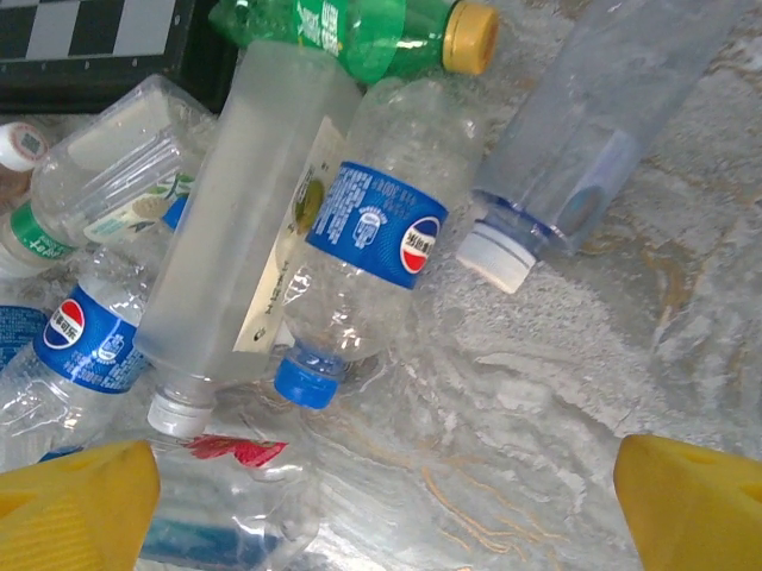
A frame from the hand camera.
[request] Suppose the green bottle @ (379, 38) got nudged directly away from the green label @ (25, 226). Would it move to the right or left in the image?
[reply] right
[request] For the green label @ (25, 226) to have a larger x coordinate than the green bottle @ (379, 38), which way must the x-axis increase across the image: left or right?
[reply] left
